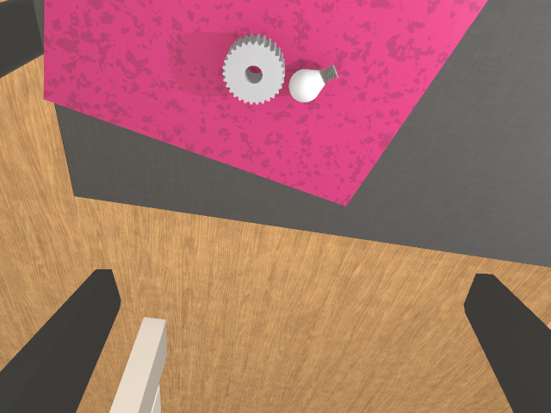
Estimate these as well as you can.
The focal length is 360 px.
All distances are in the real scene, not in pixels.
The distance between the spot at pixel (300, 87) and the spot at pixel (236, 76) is 5.1 centimetres.
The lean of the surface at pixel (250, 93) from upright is 90°.
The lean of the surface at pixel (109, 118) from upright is 88°.
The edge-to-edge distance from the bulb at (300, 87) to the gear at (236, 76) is 0.5 centimetres.
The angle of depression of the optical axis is 51°.
